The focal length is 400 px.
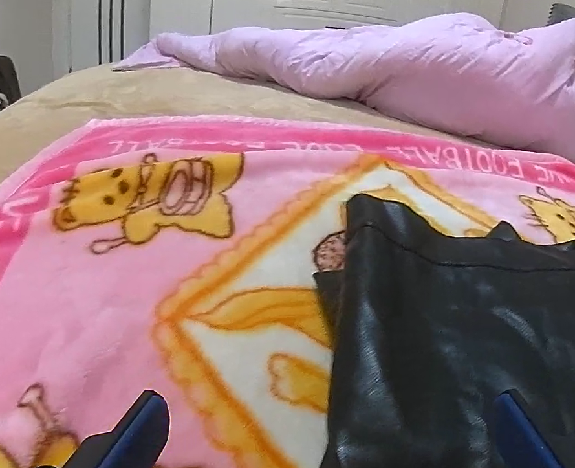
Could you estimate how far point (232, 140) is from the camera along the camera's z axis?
1.882 feet

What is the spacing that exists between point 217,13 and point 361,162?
7.295ft

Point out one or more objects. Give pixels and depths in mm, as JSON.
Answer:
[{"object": "folded black leather-look garment", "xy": [490, 380], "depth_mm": 189}, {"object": "pink cartoon blanket", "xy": [5, 328], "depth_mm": 239}, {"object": "rolled pink quilt", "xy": [425, 76], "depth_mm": 766}]

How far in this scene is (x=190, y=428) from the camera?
0.197 metres

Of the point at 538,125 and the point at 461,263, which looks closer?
the point at 461,263

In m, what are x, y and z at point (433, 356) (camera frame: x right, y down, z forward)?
(0.081, 0.067, 0.202)

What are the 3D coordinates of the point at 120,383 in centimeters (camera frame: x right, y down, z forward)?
(-10.5, 8.7, 21.7)

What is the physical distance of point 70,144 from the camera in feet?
1.831

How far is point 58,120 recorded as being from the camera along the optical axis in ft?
2.412

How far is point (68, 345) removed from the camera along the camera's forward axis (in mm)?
234

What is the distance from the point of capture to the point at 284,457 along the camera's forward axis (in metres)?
0.187

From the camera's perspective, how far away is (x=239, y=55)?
3.582ft

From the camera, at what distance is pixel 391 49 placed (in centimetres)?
78.3

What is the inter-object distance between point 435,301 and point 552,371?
0.091 m

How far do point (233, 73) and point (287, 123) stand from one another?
0.596 meters

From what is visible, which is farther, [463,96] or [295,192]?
[463,96]

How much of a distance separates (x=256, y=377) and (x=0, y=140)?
0.753 metres
